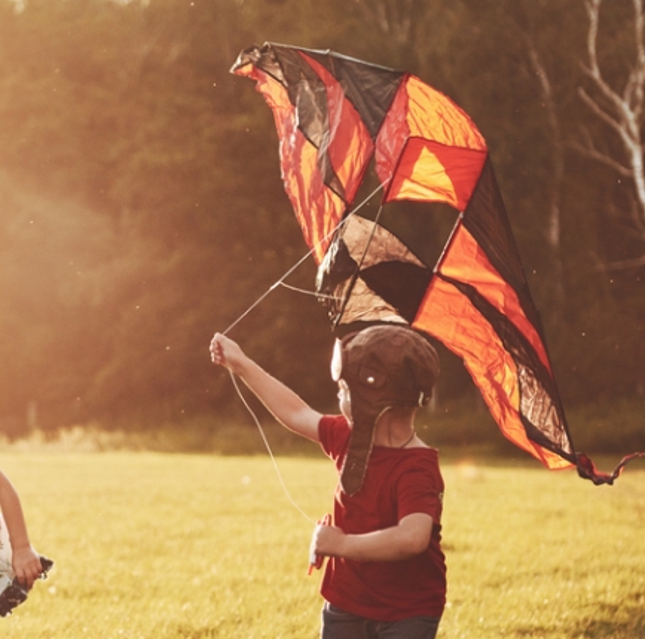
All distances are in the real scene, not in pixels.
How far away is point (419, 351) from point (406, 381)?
0.49 feet

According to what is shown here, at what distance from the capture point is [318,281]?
5139 millimetres

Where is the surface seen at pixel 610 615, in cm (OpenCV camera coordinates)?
(213, 220, 936)

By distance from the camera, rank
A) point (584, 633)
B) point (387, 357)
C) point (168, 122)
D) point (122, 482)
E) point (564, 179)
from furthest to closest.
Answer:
point (168, 122) > point (564, 179) > point (122, 482) > point (584, 633) > point (387, 357)

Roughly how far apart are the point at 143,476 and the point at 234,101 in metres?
21.0

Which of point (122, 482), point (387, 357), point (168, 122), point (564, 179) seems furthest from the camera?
point (168, 122)

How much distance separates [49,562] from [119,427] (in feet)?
111

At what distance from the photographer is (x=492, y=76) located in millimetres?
31456

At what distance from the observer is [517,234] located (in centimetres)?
3208

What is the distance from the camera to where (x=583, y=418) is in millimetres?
29427

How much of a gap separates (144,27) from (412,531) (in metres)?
39.7

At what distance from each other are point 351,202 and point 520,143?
2696 centimetres

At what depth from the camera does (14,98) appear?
41.7 metres

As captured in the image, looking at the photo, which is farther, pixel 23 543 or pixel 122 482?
pixel 122 482

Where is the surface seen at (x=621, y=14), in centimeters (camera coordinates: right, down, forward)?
(751, -768, 3145)

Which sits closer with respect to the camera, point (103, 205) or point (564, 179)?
point (564, 179)

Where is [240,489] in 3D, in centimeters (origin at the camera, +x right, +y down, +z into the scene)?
(-128, 264, 1917)

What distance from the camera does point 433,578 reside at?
4536mm

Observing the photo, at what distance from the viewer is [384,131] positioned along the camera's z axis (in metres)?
5.39

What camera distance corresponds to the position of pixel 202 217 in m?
39.1

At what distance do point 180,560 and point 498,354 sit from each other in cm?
693

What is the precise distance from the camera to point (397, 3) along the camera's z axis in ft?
117

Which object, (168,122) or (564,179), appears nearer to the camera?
(564,179)
